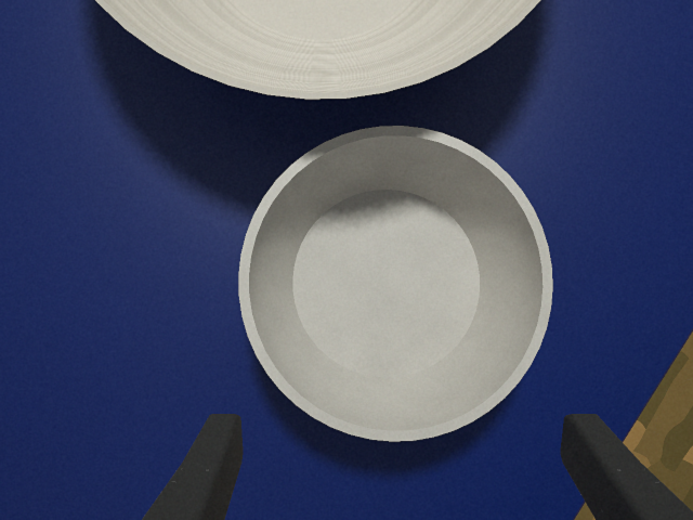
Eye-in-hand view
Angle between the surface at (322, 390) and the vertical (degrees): 20
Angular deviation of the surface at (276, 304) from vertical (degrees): 25
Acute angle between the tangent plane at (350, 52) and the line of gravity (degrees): 40
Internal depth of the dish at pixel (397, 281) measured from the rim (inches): 1.6
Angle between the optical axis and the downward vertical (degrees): 4
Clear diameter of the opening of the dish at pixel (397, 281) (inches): 4.8
